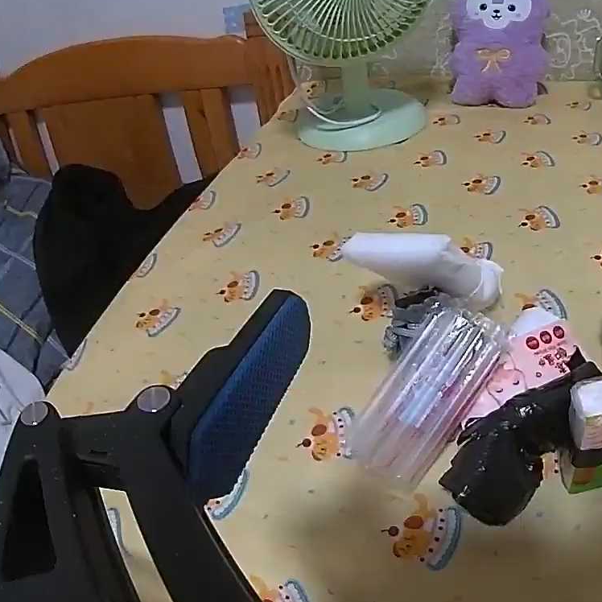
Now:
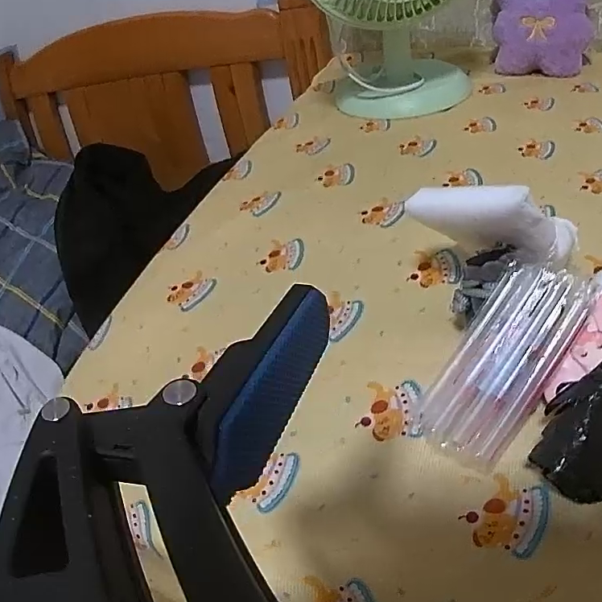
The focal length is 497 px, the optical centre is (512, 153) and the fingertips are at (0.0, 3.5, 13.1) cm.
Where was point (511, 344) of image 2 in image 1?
[428, 381]
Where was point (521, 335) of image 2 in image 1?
[436, 372]
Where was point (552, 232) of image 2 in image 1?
[476, 276]
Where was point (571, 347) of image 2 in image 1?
[486, 383]
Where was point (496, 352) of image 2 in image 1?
[415, 387]
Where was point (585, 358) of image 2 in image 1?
[500, 394]
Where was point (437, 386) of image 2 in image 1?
[365, 415]
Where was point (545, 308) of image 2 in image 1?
[458, 350]
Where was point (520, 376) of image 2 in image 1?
[435, 409]
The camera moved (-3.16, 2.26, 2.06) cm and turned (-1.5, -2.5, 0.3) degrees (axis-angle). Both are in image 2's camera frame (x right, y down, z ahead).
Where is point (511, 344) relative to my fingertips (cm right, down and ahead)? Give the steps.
In image 1: (428, 381)
Lens distortion: too large to triangulate
Depth by eye ≈ 21.8 cm
Right of the camera ≈ 0.0 cm
Down from the camera ≈ 8.8 cm
Offset = (right, down, depth) − fingertips = (0.0, 8.8, 21.8) − (0.0, 3.5, 13.1) = (0.0, 5.3, 8.7) cm
If I closed now, would that point be between the fingertips? no
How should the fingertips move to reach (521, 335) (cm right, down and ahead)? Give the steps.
In image 1: (436, 372)
Lens distortion: too large to triangulate
Depth by eye ≈ 22.2 cm
Right of the camera ≈ 0.4 cm
Down from the camera ≈ 8.5 cm
Offset = (right, down, depth) − fingertips = (0.4, 8.5, 22.2) − (0.0, 3.5, 13.1) = (0.4, 5.0, 9.1) cm
If I closed now, would that point be between the fingertips? no
